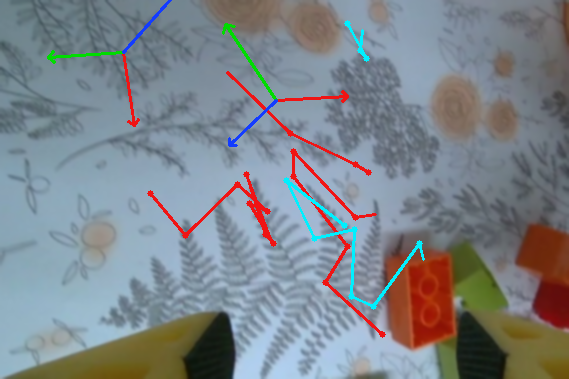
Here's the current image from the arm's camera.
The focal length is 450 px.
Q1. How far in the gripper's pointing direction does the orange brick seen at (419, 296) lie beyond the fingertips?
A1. 12.2 centimetres

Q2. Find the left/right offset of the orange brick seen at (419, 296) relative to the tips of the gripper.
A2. Right by 4.4 centimetres

